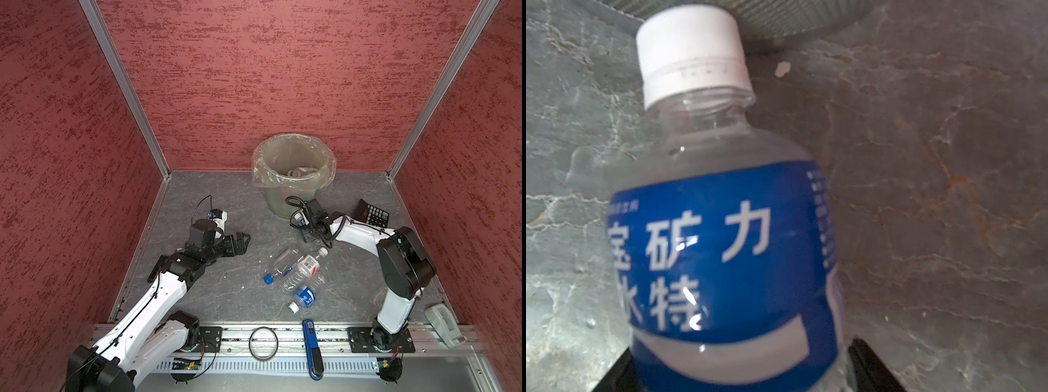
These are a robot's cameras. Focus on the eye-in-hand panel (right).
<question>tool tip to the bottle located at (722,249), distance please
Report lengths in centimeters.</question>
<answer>5.0</answer>
